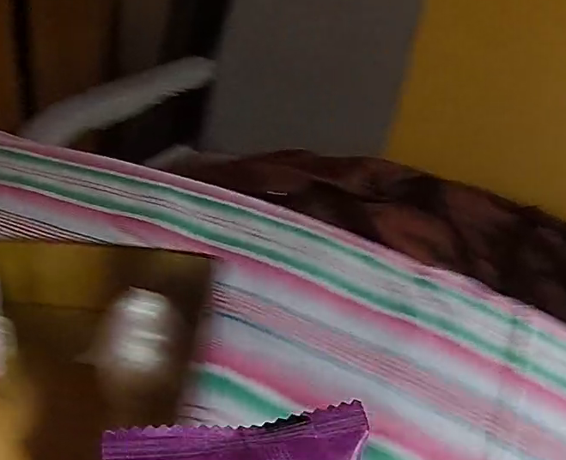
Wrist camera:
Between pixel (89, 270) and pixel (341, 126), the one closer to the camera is pixel (89, 270).
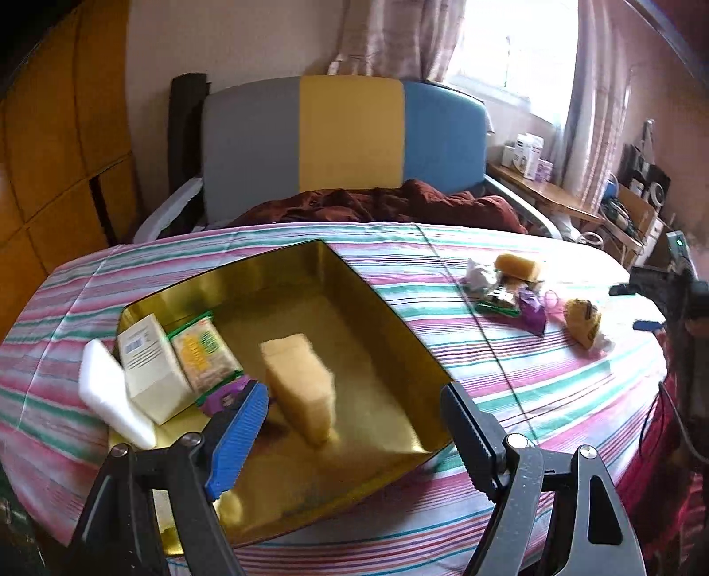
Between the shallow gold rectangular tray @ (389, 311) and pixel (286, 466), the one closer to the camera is pixel (286, 466).
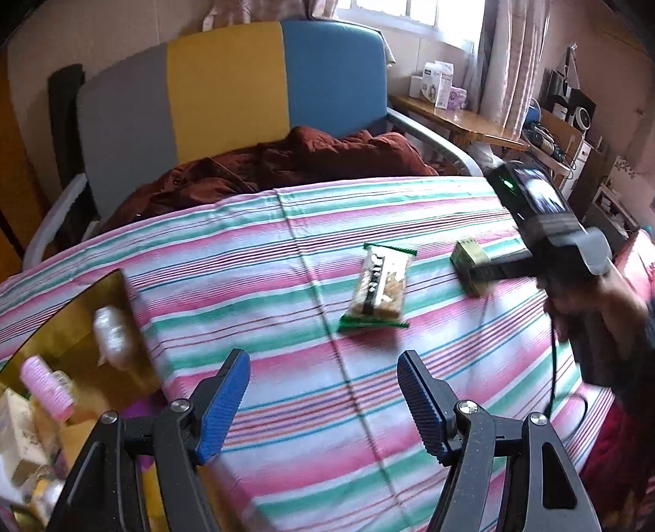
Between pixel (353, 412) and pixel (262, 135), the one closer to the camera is pixel (353, 412).
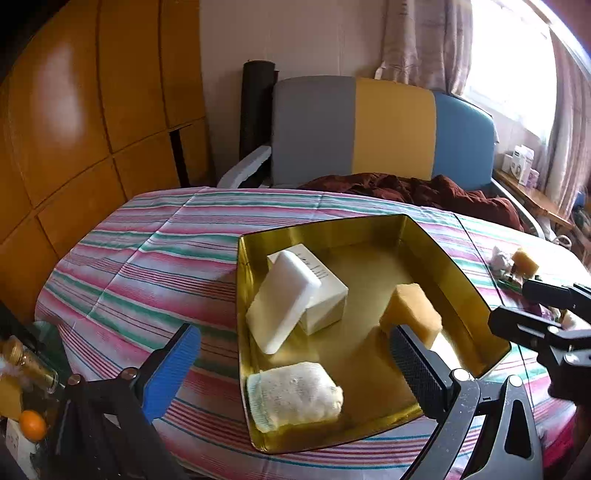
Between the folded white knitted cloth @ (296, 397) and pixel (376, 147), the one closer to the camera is the folded white knitted cloth @ (296, 397).
